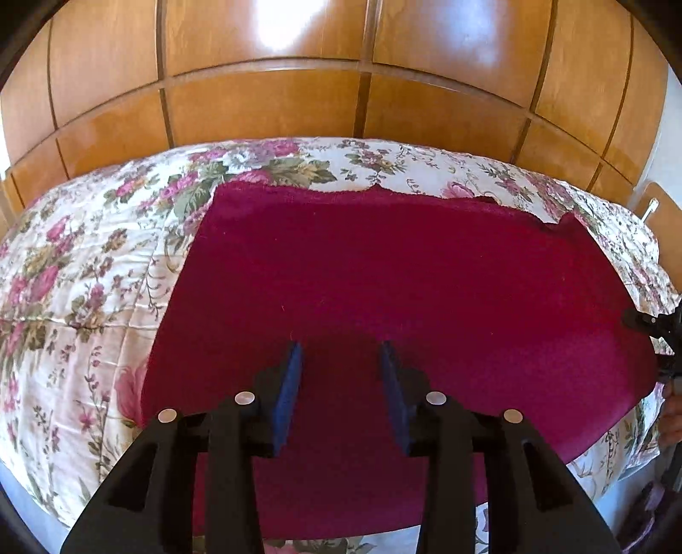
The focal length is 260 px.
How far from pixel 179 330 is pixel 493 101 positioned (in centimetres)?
63.7

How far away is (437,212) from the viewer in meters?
0.200

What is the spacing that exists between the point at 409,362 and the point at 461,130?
20.90 inches

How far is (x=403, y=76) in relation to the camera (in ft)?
1.187

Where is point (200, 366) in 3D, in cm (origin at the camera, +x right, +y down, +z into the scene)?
(-7.0, 4.1, 11.4)

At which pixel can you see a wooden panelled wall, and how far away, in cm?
(264, 107), 39.4 cm

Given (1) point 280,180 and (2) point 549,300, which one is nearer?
(2) point 549,300

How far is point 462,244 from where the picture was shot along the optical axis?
7.17 inches

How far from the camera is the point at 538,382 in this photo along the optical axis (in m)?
0.121

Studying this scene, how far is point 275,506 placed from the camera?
82mm

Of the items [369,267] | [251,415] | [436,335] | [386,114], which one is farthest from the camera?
[386,114]

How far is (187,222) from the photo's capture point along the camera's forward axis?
9.15 inches

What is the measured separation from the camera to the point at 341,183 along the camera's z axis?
0.282 m

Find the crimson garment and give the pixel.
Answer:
[383,273]

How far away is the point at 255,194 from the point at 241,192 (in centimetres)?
1.4

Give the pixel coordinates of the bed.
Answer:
(77,273)

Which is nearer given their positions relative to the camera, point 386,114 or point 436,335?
point 436,335

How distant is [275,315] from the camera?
0.140 meters

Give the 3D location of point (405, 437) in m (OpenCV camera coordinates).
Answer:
(0.019, 0.046, 0.068)

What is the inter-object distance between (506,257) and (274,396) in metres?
0.193
